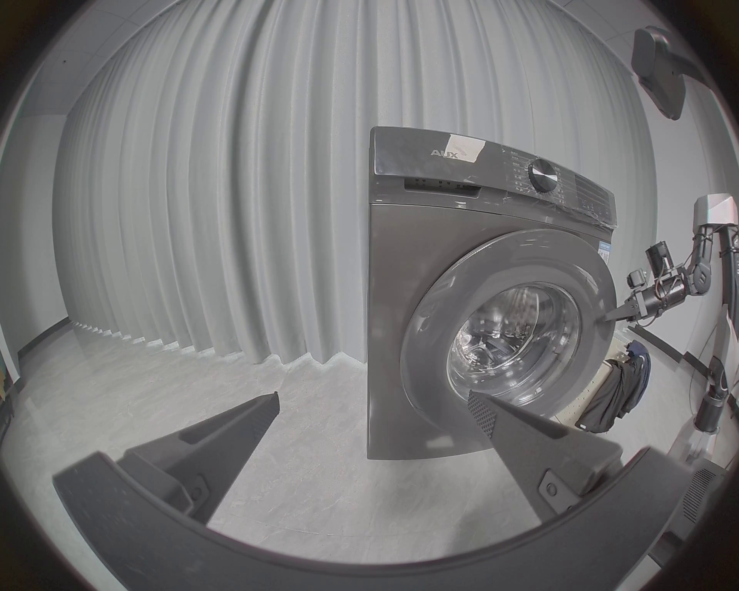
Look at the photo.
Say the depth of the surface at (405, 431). 18.0 inches
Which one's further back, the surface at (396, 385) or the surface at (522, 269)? The surface at (396, 385)
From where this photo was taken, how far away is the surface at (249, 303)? 34.4 inches
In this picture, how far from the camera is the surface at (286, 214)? 31.2 inches
